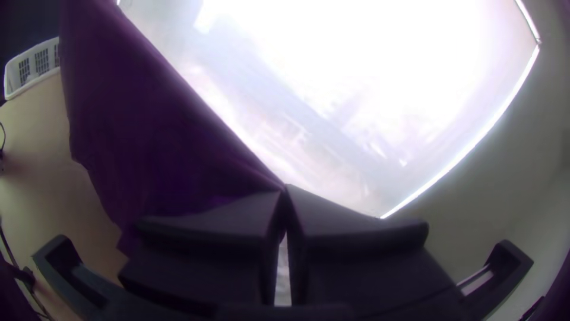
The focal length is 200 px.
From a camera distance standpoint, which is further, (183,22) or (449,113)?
(183,22)

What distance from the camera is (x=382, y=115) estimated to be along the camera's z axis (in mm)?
657

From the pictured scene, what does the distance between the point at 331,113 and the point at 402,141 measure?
29.1 cm

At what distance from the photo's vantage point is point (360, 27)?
544 mm

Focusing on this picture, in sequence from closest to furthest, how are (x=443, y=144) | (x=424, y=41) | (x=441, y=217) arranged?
(x=424, y=41)
(x=443, y=144)
(x=441, y=217)

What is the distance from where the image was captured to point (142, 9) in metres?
0.716

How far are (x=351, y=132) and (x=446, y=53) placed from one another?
1.519 feet

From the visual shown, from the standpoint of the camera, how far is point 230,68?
75.8cm

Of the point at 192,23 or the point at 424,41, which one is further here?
the point at 192,23

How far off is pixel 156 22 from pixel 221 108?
0.578 m

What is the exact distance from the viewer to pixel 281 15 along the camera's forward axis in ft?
1.970

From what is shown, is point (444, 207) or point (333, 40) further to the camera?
point (444, 207)

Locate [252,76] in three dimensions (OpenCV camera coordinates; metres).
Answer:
(-0.126, -0.228, 0.748)

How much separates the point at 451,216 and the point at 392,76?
80.1cm

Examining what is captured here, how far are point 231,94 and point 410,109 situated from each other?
69.4cm

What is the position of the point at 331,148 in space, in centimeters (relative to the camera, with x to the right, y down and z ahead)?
(17.7, 4.9, 78.5)

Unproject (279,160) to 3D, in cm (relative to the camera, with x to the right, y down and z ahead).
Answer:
(-2.5, 10.7, 89.2)

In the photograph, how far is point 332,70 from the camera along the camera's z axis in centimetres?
64.4

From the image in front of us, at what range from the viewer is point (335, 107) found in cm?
70.4

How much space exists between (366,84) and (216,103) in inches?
24.31

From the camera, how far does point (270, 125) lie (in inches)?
32.46

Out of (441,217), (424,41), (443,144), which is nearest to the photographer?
(424,41)

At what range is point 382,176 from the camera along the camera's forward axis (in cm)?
76.8
